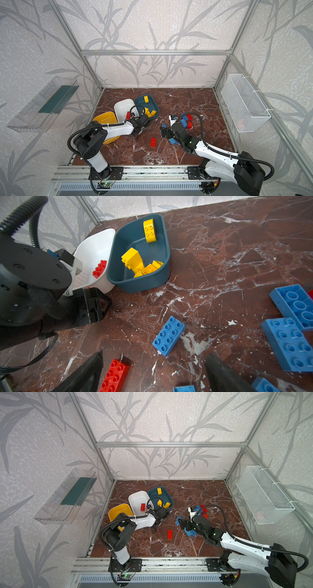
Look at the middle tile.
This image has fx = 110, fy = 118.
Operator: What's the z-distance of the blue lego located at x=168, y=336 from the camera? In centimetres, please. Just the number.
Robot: 20.5
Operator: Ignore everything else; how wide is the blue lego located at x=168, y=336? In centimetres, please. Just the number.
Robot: 3.4
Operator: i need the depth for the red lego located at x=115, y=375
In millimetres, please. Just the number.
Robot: 199
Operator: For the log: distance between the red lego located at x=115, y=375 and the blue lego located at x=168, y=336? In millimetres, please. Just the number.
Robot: 117
